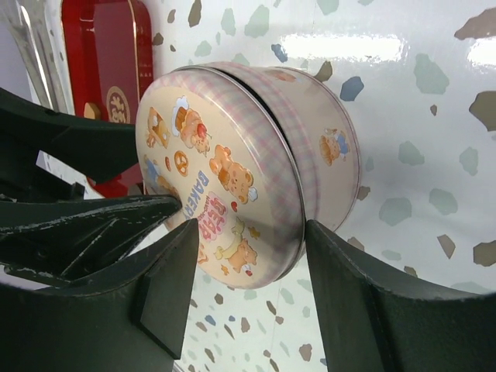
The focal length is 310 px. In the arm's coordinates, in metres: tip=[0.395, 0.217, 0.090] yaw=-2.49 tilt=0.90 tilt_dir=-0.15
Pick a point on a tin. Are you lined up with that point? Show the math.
Tin: pixel (232, 155)
Spot straight below the gripper: (254, 225)
Error right in the image ~ -0.008 m
Error up in the image ~ 0.035 m
Image right, in the arm's axes = (cos(yaw), sin(yaw)) = (cos(-2.49), sin(-2.49)) = (-0.795, -0.606)
Image up, in the arm's axes = (-sin(yaw), cos(yaw)) = (0.606, -0.795)
Move = error right * image right + error up * image up = -0.008 * (-0.795, -0.606) + 0.035 * (0.606, -0.795) = (0.028, -0.023) m
Target = tip + move = (0.395, 0.217) + (0.028, -0.023) = (0.423, 0.194) m
Distance to move = sqrt(0.028**2 + (-0.023)**2) = 0.036 m
Lined up (within 0.02 m)? 0.036 >= 0.02, so no
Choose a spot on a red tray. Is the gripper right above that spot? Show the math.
Red tray: pixel (101, 54)
Spot straight below the gripper: (254, 225)
Error right in the image ~ -0.304 m
Error up in the image ~ 0.115 m
Image right, in the arm's axes = (cos(yaw), sin(yaw)) = (cos(-2.49), sin(-2.49)) = (-0.795, -0.606)
Image up, in the arm's axes = (-sin(yaw), cos(yaw)) = (0.606, -0.795)
Move = error right * image right + error up * image up = -0.304 * (-0.795, -0.606) + 0.115 * (0.606, -0.795) = (0.311, 0.093) m
Target = tip + move = (0.395, 0.217) + (0.311, 0.093) = (0.706, 0.310) m
Distance to move = sqrt(0.311**2 + 0.093**2) = 0.325 m
Lined up (within 0.02 m)? 0.325 >= 0.02, so no
